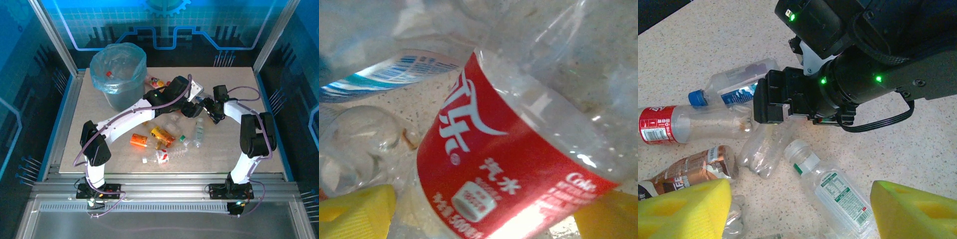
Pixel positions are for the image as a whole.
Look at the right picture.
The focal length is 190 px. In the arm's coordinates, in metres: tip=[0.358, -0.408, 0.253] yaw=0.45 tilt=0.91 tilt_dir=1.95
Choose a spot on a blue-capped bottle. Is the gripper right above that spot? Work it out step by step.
Blue-capped bottle: pixel (733, 84)
Where the gripper would land: (787, 202)
Gap right in the picture ~ -0.097 m
Gap up in the picture ~ 0.179 m
Picture right, in the arm's axes = (cos(yaw), sin(yaw)) = (cos(0.45), sin(0.45)) = (0.900, 0.435)
Picture up, in the arm's axes = (-sin(yaw), cos(yaw)) = (-0.435, 0.900)
Move = gap right * picture right + gap up * picture up = -0.097 * (0.900, 0.435) + 0.179 * (-0.435, 0.900) = (-0.165, 0.119) m
Goal = tip + move = (0.358, -0.408) + (-0.165, 0.119) = (0.193, -0.289) m
Length of the move = sqrt((-0.165)**2 + 0.119**2) = 0.203 m
Lined up (within 0.02 m)? 0.203 >= 0.02, so no
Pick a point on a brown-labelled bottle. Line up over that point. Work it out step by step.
Brown-labelled bottle: pixel (688, 170)
Where the gripper would land: (787, 202)
Gap right in the picture ~ -0.138 m
Gap up in the picture ~ 0.038 m
Picture right, in the arm's axes = (cos(yaw), sin(yaw)) = (cos(0.45), sin(0.45)) = (0.900, 0.435)
Picture up, in the arm's axes = (-sin(yaw), cos(yaw)) = (-0.435, 0.900)
Move = gap right * picture right + gap up * picture up = -0.138 * (0.900, 0.435) + 0.038 * (-0.435, 0.900) = (-0.141, -0.026) m
Goal = tip + move = (0.358, -0.408) + (-0.141, -0.026) = (0.217, -0.434) m
Length of the move = sqrt((-0.141)**2 + (-0.026)**2) = 0.143 m
Lined up to begin with (within 0.02 m)? 0.143 >= 0.02, so no
